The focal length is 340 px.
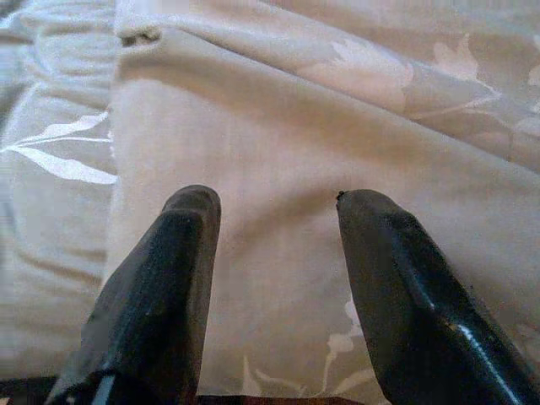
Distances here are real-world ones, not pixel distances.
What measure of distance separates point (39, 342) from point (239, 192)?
0.697ft

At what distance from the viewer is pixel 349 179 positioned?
14.7cm

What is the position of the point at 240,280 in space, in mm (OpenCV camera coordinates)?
(-11, 34, 142)

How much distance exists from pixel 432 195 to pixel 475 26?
11.5cm

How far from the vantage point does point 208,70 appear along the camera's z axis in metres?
0.165

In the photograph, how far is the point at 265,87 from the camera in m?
0.162

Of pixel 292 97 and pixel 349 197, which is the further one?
pixel 292 97

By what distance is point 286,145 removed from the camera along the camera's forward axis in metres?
0.154

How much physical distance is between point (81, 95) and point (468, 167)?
12.26 inches

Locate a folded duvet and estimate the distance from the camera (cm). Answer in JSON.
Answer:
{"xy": [338, 127], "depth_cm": 15.1}

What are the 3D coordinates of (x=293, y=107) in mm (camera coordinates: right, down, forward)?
(12, -43, 157)

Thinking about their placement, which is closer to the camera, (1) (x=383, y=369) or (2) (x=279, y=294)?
(1) (x=383, y=369)

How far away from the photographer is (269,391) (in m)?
0.153

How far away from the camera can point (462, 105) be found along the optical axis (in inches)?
6.23

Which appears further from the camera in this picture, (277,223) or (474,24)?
(474,24)

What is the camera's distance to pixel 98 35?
0.331 metres

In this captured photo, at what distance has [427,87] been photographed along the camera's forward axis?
16.4 centimetres

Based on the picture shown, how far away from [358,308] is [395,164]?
0.079m
